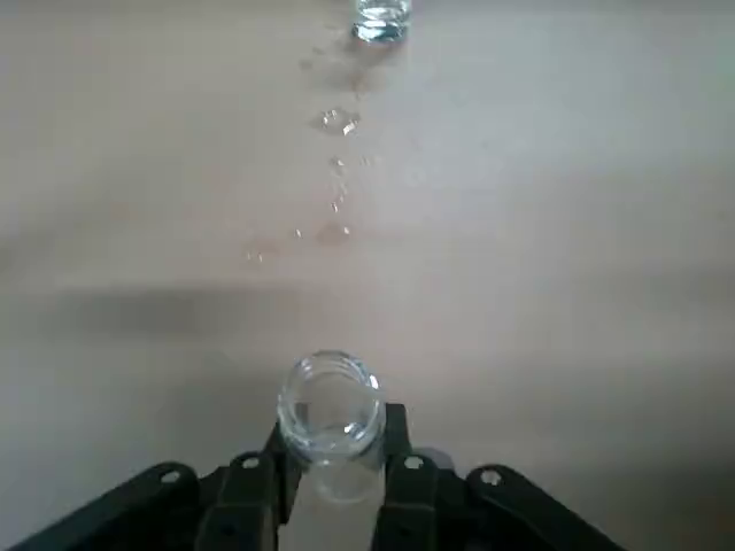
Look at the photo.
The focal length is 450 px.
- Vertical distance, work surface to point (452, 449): 0 mm
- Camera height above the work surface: 267 mm
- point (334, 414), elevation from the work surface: 131 mm
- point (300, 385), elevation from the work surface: 126 mm
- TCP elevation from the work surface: 106 mm
